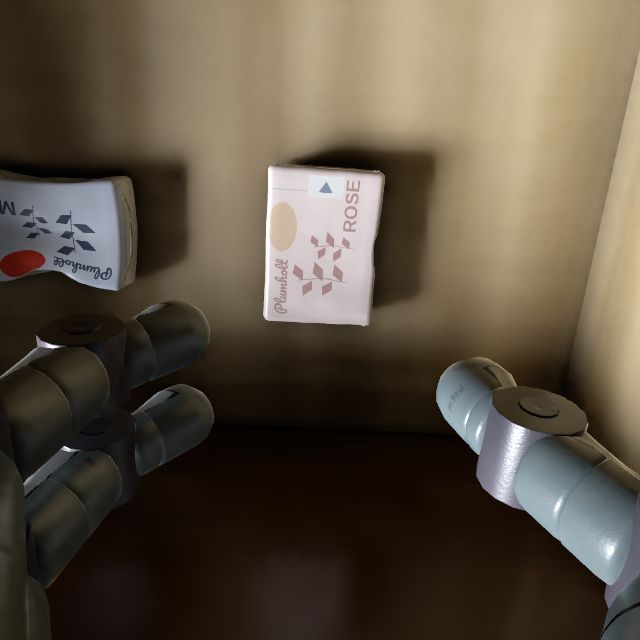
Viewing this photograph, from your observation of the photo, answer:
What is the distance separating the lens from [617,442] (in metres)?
0.231

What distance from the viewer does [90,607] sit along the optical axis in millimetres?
172

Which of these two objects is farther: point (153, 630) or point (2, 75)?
point (2, 75)

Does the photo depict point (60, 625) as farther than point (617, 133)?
No

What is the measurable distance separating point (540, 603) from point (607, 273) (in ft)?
0.493

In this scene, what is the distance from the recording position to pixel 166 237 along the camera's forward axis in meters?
0.256

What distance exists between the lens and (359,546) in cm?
20.5

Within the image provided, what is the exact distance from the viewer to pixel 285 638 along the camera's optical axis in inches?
6.50

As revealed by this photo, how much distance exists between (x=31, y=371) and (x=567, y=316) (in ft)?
0.840

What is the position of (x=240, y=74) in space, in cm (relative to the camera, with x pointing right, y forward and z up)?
(-3.6, 23.2, 11.1)

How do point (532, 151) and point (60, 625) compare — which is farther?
point (532, 151)

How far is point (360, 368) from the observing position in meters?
0.278

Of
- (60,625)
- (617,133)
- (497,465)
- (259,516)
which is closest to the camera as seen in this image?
(497,465)

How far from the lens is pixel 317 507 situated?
226 mm

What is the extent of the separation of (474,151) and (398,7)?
71 mm

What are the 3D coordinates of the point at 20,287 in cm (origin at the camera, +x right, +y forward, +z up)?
(-15.4, 26.4, 1.7)

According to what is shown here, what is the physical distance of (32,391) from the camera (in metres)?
0.081

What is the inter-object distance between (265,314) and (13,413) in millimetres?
169

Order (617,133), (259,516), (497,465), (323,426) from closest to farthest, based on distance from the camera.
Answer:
(497,465)
(259,516)
(617,133)
(323,426)

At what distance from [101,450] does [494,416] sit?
7.9 cm

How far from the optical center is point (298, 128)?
24.0 centimetres

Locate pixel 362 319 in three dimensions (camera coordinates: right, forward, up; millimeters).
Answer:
(20, 244, 0)

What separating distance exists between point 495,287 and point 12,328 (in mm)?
254
